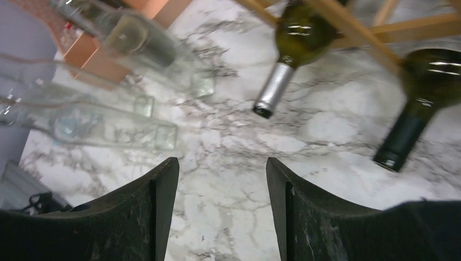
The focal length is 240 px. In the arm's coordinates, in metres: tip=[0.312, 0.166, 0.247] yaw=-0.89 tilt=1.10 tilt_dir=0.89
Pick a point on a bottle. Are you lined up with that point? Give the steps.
Bottle: pixel (429, 74)
Where the gripper would land, going straight down: (287, 169)
Error right in the picture ≈ 0.158 m
Error up in the picture ≈ 0.084 m
Picture right, in the arm's axes = (cos(yaw), sin(yaw)) = (cos(-0.89), sin(-0.89)) = (0.629, -0.777)
Picture up, in the arm's axes = (-sin(yaw), cos(yaw)) = (0.777, 0.629)
Move = error right × picture right + error up × picture up = 0.158 × (0.629, -0.777) + 0.084 × (0.777, 0.629) = (0.165, -0.070) m
Goal = tip + move = (0.312, 0.166) + (0.165, -0.070) = (0.477, 0.096) m
Distance to move = √(0.165² + (-0.070)²) = 0.179 m
Lined up (within 0.02 m)? 0.179 ≥ 0.02, so no
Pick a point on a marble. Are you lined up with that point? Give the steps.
Marble: pixel (324, 132)
Where the gripper would land, going straight down: (287, 169)
Error right in the picture ≈ 0.058 m
Error up in the picture ≈ 0.052 m
Picture right, in the arm's axes = (cos(yaw), sin(yaw)) = (cos(-0.89), sin(-0.89)) = (0.629, -0.777)
Picture up, in the arm's axes = (-sin(yaw), cos(yaw)) = (0.777, 0.629)
Move = error right × picture right + error up × picture up = 0.058 × (0.629, -0.777) + 0.052 × (0.777, 0.629) = (0.077, -0.012) m
Goal = tip + move = (0.312, 0.166) + (0.077, -0.012) = (0.389, 0.154) m
Distance to move = √(0.077² + (-0.012)²) = 0.078 m
Lined up (within 0.02 m)? 0.078 ≥ 0.02, so no
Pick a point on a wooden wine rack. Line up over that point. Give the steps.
Wooden wine rack: pixel (441, 25)
Where the gripper would land, going straight down: (287, 169)
Error right in the picture ≈ 0.157 m
Error up in the picture ≈ 0.111 m
Picture right, in the arm's axes = (cos(yaw), sin(yaw)) = (cos(-0.89), sin(-0.89)) = (0.629, -0.777)
Picture up, in the arm's axes = (-sin(yaw), cos(yaw)) = (0.777, 0.629)
Move = error right × picture right + error up × picture up = 0.157 × (0.629, -0.777) + 0.111 × (0.777, 0.629) = (0.185, -0.052) m
Goal = tip + move = (0.312, 0.166) + (0.185, -0.052) = (0.497, 0.114) m
Distance to move = √(0.185² + (-0.052)²) = 0.192 m
Lined up before the move (within 0.02 m)? 0.192 ≥ 0.02, so no
